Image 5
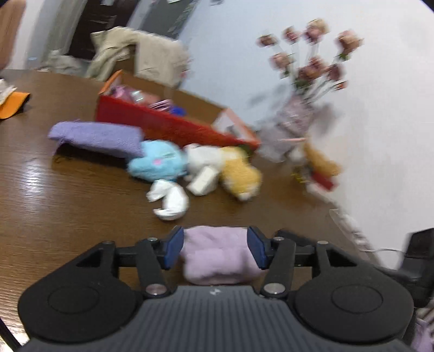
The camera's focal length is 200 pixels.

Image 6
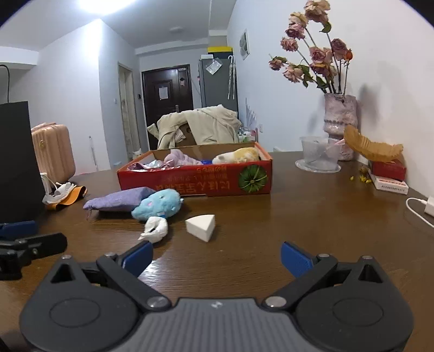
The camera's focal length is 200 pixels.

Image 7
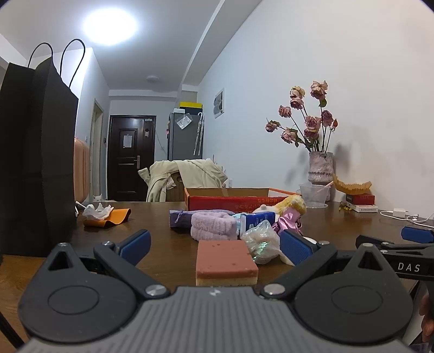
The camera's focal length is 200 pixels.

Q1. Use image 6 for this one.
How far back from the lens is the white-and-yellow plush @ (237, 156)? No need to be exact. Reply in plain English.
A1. The z-distance from the camera to the white-and-yellow plush @ (237, 156) is 52 cm.

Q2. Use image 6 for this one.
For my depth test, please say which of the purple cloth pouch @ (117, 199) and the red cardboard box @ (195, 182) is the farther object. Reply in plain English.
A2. Comparing the purple cloth pouch @ (117, 199) with the red cardboard box @ (195, 182), the object at greater depth is the red cardboard box.

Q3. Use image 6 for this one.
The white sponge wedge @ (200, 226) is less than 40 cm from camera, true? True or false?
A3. true

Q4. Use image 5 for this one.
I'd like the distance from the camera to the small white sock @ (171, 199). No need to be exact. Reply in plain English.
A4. The estimated depth of the small white sock @ (171, 199) from the camera is 24 cm.

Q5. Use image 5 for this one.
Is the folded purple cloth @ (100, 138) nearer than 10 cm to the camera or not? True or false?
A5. false

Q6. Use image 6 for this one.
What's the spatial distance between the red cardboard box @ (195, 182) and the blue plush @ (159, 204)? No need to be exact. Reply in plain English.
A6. Going straight from the red cardboard box @ (195, 182) to the blue plush @ (159, 204) covers 10 cm.

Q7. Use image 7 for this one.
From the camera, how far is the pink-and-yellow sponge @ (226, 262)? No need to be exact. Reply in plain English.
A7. Relative to the camera, the pink-and-yellow sponge @ (226, 262) sits at a depth of 23 cm.

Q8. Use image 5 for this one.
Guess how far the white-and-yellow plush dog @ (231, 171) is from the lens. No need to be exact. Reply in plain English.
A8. The white-and-yellow plush dog @ (231, 171) is at a depth of 33 cm.

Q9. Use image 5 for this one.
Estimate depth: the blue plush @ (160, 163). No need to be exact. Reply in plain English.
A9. The blue plush @ (160, 163) appears at a camera distance of 26 cm.

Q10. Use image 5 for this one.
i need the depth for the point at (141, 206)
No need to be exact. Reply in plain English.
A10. In camera coordinates, the point at (141, 206) has a depth of 23 cm.

